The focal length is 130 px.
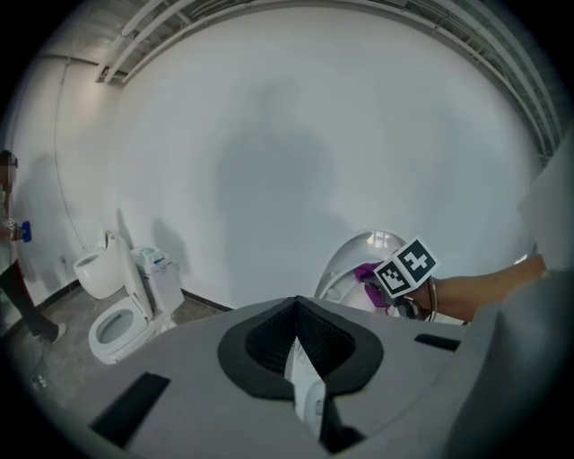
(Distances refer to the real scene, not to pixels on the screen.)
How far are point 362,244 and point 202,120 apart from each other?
111.4cm

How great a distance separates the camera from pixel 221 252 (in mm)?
872

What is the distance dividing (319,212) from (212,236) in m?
0.72

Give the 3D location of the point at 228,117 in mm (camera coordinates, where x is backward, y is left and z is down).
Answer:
(-612, 374, -647)

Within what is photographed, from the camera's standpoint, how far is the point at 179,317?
88.8 cm

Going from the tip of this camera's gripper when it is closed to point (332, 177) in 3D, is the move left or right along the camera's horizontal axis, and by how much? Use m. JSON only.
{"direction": "right", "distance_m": 0.188}

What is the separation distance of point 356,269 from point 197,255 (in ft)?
3.54

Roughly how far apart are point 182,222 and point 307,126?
1.05 m

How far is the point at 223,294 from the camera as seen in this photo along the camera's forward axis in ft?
3.29

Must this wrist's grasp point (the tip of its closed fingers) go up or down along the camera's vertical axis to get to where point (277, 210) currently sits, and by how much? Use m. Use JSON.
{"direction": "up", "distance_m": 0.158}

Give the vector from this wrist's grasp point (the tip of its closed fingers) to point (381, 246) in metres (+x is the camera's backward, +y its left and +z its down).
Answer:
(-0.297, -0.288, 0.005)

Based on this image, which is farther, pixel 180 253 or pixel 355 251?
pixel 180 253

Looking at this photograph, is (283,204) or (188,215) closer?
(283,204)

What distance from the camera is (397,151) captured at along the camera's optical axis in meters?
0.54

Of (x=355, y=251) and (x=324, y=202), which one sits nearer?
(x=355, y=251)

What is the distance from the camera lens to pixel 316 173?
0.65m

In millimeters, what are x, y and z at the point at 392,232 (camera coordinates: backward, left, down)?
(-385, -322, 10)

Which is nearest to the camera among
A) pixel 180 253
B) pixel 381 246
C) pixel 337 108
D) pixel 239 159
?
pixel 381 246

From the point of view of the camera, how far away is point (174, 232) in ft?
2.96

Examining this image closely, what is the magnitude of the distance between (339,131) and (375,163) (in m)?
0.24

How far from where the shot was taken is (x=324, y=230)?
28.39 inches

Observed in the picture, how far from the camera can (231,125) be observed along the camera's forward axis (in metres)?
0.63

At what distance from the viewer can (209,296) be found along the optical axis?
1050 mm

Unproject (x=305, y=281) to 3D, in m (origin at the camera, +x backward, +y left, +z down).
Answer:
(-0.831, -0.079, 0.334)

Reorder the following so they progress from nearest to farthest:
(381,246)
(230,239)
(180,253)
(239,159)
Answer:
(381,246)
(239,159)
(230,239)
(180,253)

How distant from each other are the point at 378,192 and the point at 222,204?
0.88 metres

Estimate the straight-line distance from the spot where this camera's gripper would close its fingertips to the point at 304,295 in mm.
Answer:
851
